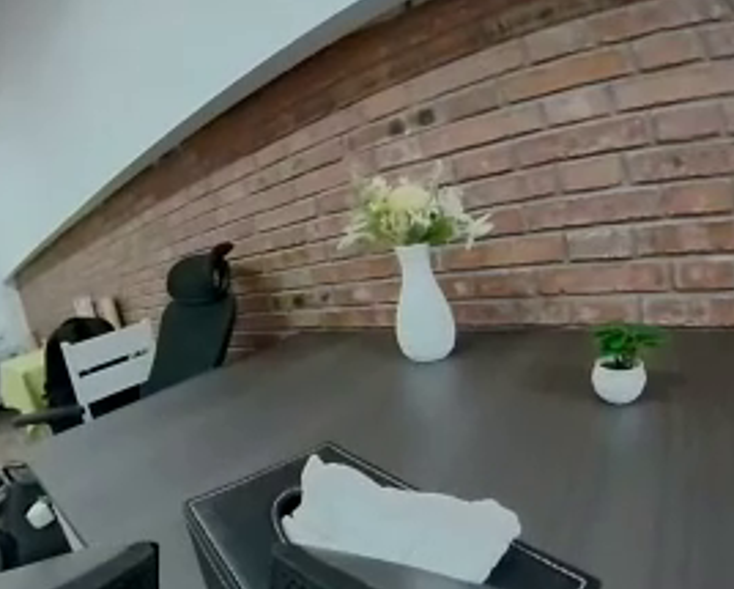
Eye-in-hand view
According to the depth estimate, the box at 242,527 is 21.0 cm from the camera.
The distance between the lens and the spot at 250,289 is 127.8 cm.
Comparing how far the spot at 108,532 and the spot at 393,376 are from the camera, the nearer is the spot at 108,532.
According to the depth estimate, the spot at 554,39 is 71.6 cm from the camera.
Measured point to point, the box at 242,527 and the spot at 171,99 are 123.4 cm apart.
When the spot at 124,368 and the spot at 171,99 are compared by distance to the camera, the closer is the spot at 171,99.
